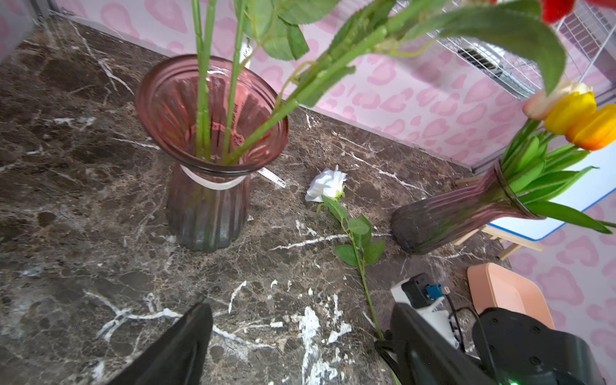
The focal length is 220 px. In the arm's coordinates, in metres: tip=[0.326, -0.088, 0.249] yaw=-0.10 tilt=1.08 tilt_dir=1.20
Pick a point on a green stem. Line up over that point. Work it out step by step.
Green stem: pixel (238, 67)
Going straight down, the gripper lands at: (220, 326)
Error right in the picture ≈ -0.049 m (measured in the arm's xy plane; from this camera angle, the point appears right of the landing spot)
Error up in the picture ≈ 0.155 m
Picture right, in the arm's axes = (cos(yaw), sin(yaw)) = (cos(-0.10), sin(-0.10)) = (0.995, -0.100)
Picture up, in the arm's axes = (-sin(yaw), cos(yaw)) = (0.100, 0.995)
Move = error right × picture right + error up × picture up = -0.049 × (0.995, -0.100) + 0.155 × (0.100, 0.995) = (-0.033, 0.159) m
Goal = tip + move = (0.326, -0.088) + (-0.033, 0.159) = (0.293, 0.071) m
Length of the move = √((-0.033)² + 0.159²) = 0.162 m
Lined up before the move (within 0.02 m)? 0.162 ≥ 0.02, so no
